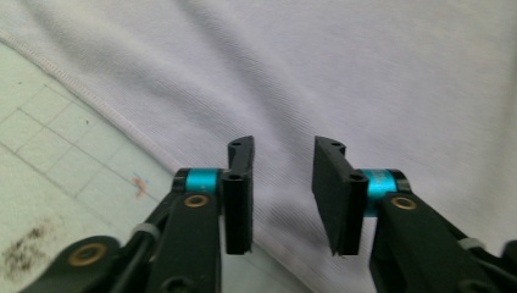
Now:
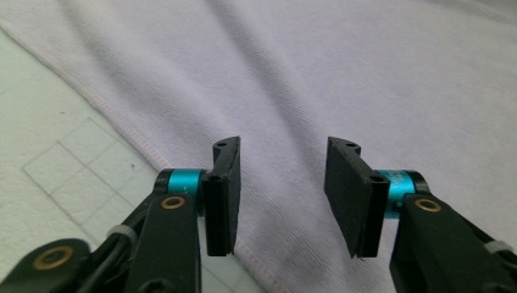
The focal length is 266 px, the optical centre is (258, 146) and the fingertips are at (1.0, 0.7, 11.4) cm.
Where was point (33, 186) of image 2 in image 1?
[1, 147]
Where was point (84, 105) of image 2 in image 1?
[39, 73]
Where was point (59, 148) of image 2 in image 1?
[19, 113]
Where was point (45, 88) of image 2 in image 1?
[2, 62]
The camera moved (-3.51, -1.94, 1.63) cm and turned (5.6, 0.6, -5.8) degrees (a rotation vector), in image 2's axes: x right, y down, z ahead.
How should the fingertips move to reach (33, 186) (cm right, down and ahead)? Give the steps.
In image 1: (1, 147)
Lens distortion: small
Without the rotation = (1, 147) rotated by (-5.6, -0.6, 5.8) degrees = (-5, 147)
Disparity in y = 147 − 186 = -39 px
Pixels from centre = 147 − 146 = 1 px
Depth = (focal length × move down − pixels from centre × move ahead) / disparity = (266 × (-1.94) − 1 × 1.63) / (-39) = (-516.04 − 1.63) / (-39) = -517.67 / (-39) = 13.3 cm
Right of the camera ≈ -11.4 cm
Down from the camera ≈ 2.0 cm
From the fingertips = (right, down, depth) − fingertips = (-11.4, 2.0, 13.3) − (1.0, 0.7, 11.4) = (-12.4, 1.3, 1.9) cm
If I closed now, would that point be between the fingertips? no
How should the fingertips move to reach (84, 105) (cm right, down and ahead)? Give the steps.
In image 1: (39, 73)
Lens distortion: small
Without the rotation = (39, 73) rotated by (-5.6, -0.6, 5.8) degrees = (47, 78)
Disparity in x = 47 − 84 = -37 px
Pixels from centre = 47 − 258 = -211 px
Depth = (focal length × move right − pixels from centre × move ahead) / disparity = (266 × (-3.51) − (-211) × 1.63) / (-37) = (-933.66 − (-343.93)) / (-37) = -589.73 / (-37) = 15.9 cm
Right of the camera = (x − centre x) × depth / focal length = (84 − 258) × 15.9 / 266 = -10.4 cm
Down from the camera = (y − centre y) × depth / focal length = (105 − 146) × 15.9 / 266 = -2.5 cm
From the fingertips = (right, down, depth) − fingertips = (-10.4, -2.5, 15.9) − (1.0, 0.7, 11.4) = (-11.4, -3.2, 4.5) cm
If I closed now, would that point be between the fingertips? no
